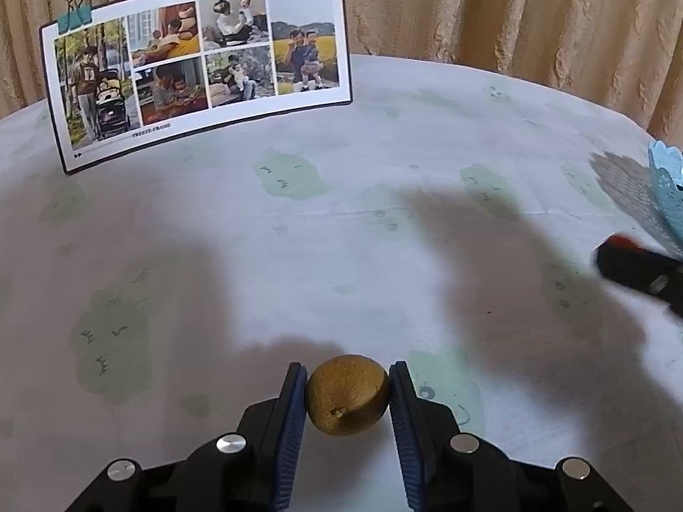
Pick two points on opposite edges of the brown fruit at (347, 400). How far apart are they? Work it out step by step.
Physical span: about 2.5 cm
Edges: (347, 355), (347, 435)
Span in pixels = 435 - 355 = 80 px
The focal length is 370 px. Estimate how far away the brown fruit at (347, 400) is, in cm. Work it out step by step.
Distance from the camera = focal length * physical span / span in pixels = 370 * 2.5 / 80 = 11.6 cm
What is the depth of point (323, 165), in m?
0.27
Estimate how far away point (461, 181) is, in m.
0.27
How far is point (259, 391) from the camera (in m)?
0.15
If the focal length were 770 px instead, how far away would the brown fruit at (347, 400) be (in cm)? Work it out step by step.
Distance from the camera = focal length * physical span / span in pixels = 770 * 2.5 / 80 = 24.1 cm
